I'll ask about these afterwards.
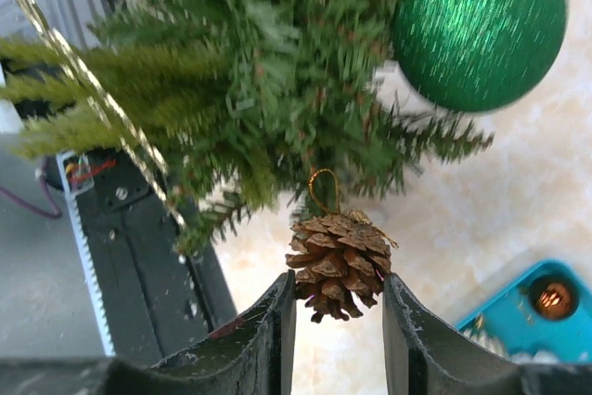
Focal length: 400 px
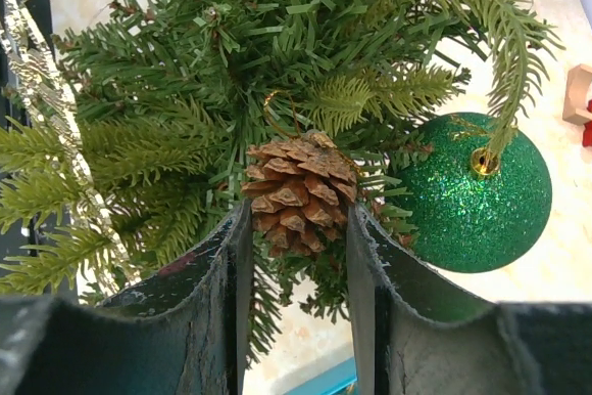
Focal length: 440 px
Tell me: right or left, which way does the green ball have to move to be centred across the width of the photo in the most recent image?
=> left
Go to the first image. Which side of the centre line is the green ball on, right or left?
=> right
